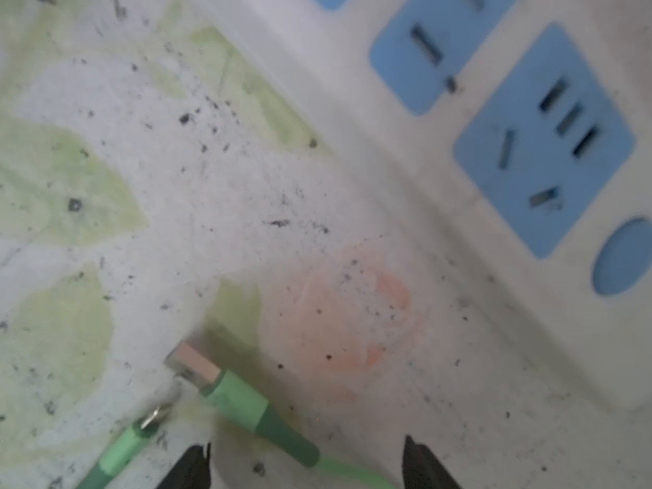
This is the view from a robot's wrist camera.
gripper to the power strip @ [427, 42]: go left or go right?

I'd say right.

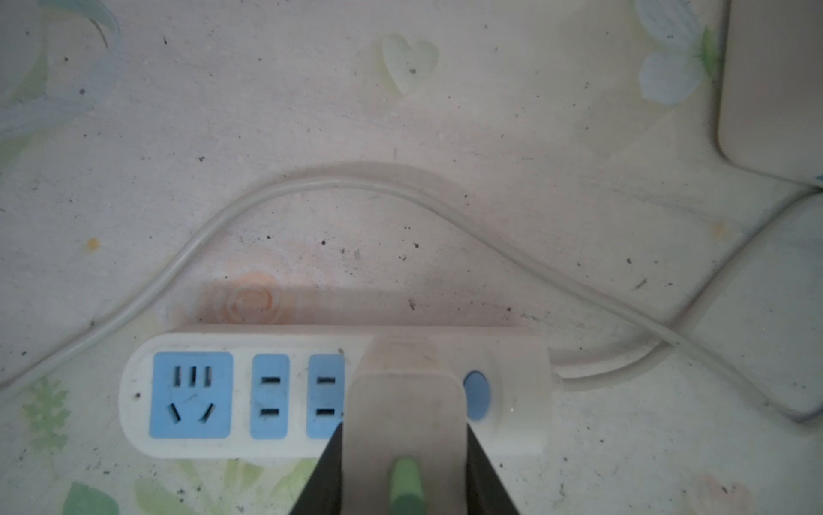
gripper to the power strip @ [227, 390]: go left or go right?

I'd say left.

